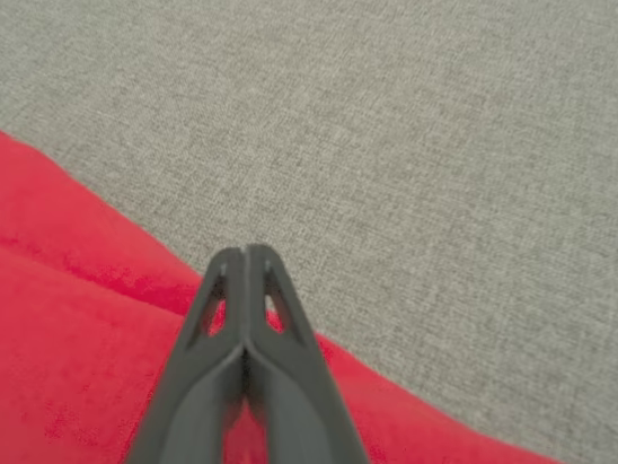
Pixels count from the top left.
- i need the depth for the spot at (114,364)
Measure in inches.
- 4.7 in.
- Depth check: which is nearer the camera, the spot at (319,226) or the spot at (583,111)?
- The spot at (319,226).
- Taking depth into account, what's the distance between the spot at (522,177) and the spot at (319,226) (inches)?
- 2.5 in.
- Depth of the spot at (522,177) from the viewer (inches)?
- 6.9 in.
